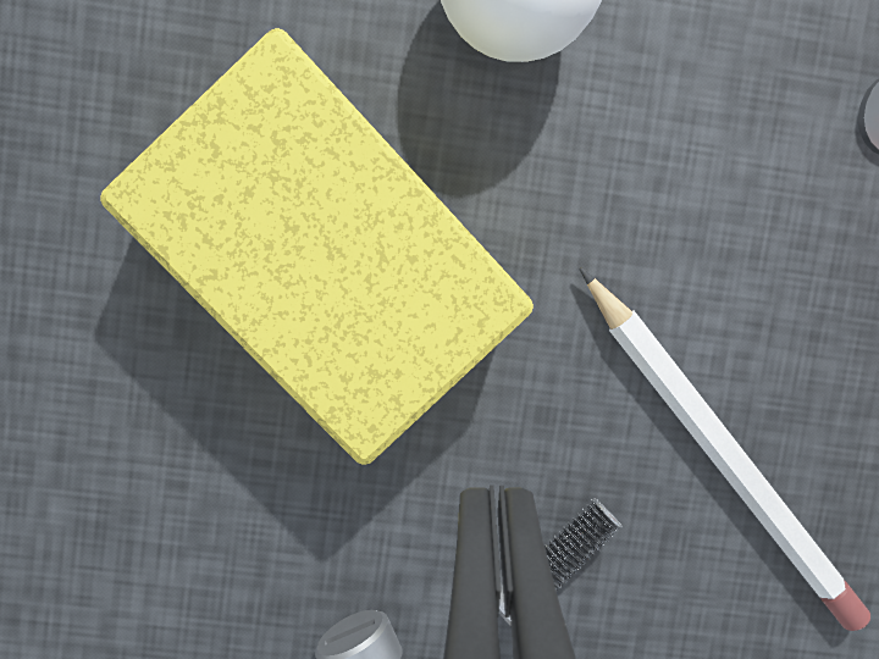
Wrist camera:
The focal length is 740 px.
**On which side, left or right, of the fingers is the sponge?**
left

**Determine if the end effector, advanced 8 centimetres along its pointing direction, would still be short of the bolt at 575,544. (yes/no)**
no

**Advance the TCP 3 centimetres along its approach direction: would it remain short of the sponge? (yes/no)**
yes

